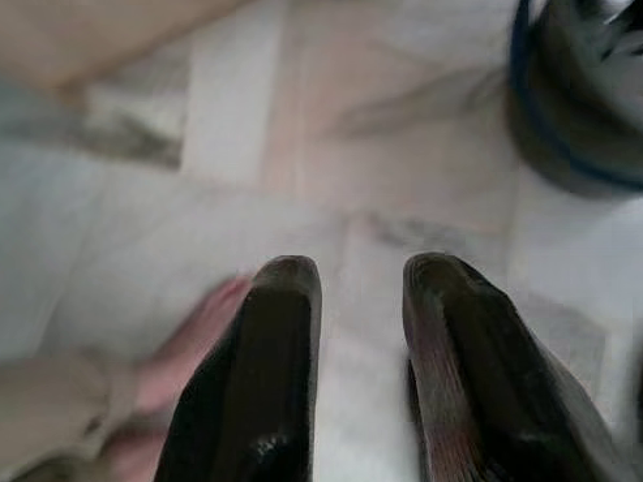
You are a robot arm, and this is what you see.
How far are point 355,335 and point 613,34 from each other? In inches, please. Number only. 17.7
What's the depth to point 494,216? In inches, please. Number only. 26.7
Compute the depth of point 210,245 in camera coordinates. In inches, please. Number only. 28.2
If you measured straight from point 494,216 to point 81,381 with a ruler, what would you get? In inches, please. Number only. 20.1
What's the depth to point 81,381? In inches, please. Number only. 20.5
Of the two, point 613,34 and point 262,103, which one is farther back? point 262,103
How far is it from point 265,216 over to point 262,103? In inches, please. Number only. 6.2
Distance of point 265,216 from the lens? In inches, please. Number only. 27.9
